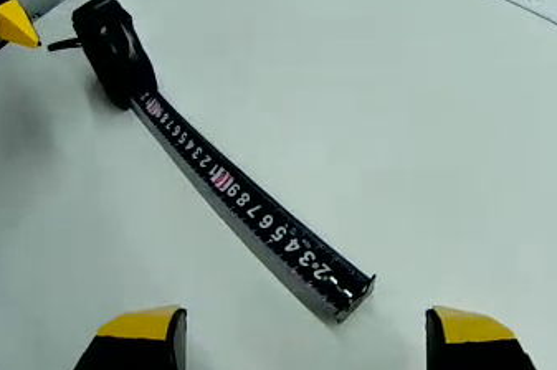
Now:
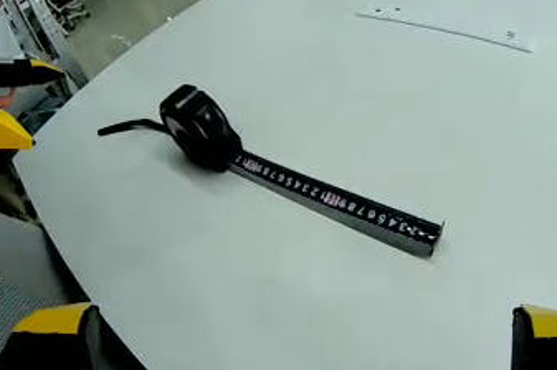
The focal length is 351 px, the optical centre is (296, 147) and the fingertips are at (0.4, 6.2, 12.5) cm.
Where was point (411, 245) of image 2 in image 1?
[309, 297]
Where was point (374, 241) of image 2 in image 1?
[261, 267]
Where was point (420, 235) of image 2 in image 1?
[330, 283]
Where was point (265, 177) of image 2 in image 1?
[160, 126]
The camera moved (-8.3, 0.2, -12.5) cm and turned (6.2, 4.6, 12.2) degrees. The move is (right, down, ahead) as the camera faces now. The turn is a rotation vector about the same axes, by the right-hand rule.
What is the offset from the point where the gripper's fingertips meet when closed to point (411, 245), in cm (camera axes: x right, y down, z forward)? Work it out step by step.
In image 1: (309, 297)
Lens distortion: small
Without the rotation = (309, 297) rotated by (-6.2, -4.6, -12.2) degrees = (318, 340)
Disparity in y = 340 - 245 = 95 px
Pixels from centre = 340 - 147 = 193 px
Depth = (focal length * move down - pixels from centre * move ahead) / disparity = (351 * 0.2 - 193 * (-12.5)) / 95 = (70.2 - (-2412.5)) / 95 = 2482.7 / 95 = 26.1 cm
Right of the camera: about 9.2 cm
Down from the camera: about 7.7 cm
From the fingertips = (right, down, depth) - fingertips = (9.2, 7.7, 26.1) - (0.4, 6.2, 12.5) = (8.8, 1.5, 13.6) cm
Between the fingers? no
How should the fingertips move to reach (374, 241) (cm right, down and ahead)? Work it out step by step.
In image 1: (261, 267)
Lens distortion: small
Without the rotation = (261, 267) rotated by (-6.2, -4.6, -12.2) degrees = (262, 320)
Disparity in x = 262 - 374 = -112 px
Pixels from centre = 262 - 296 = -34 px
Depth = (focal length * move right - pixels from centre * move ahead) / disparity = (351 * (-8.3) - (-34) * (-12.5)) / (-112) = (-2913.3 - 425) / (-112) = -3338.3 / (-112) = 29.8 cm
Right of the camera: about 6.9 cm
Down from the camera: about 8.4 cm
From the fingertips = (right, down, depth) - fingertips = (6.9, 8.4, 29.8) - (0.4, 6.2, 12.5) = (6.5, 2.2, 17.3) cm
Between the fingers? no
